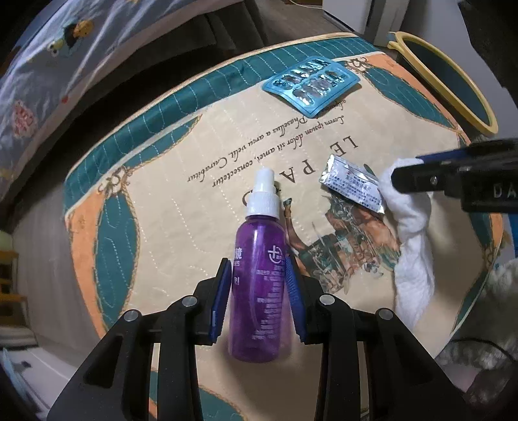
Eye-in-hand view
Would a robot be mistaken if it reported that the purple spray bottle at <258, 282> appears left of the white tissue in the camera image?
no
If the photo were rotated a quarter turn clockwise, would the white tissue end up nearer the bottom or top?
bottom
